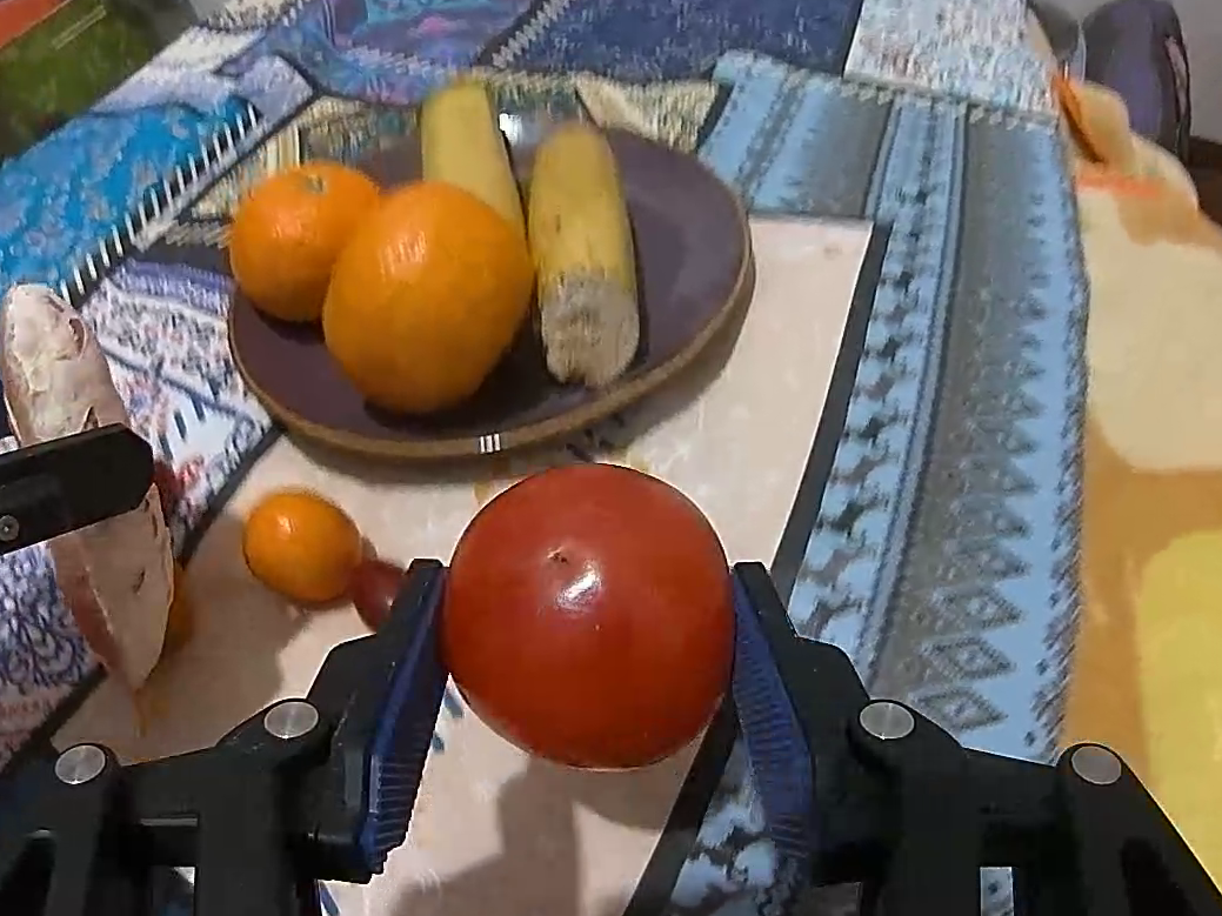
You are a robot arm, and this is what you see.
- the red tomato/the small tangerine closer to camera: the red tomato
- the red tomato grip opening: 1.7 inches
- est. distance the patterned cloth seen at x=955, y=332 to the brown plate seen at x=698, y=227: 3.9 inches
